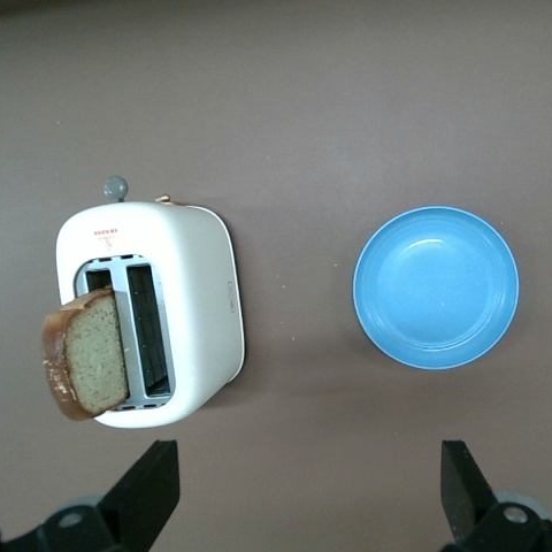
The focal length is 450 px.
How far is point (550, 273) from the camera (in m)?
0.55
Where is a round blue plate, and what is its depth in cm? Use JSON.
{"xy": [436, 282], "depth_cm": 55.0}
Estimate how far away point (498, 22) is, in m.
0.52
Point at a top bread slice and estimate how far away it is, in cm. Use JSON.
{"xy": [81, 336], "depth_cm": 37.4}
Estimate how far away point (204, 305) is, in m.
0.45
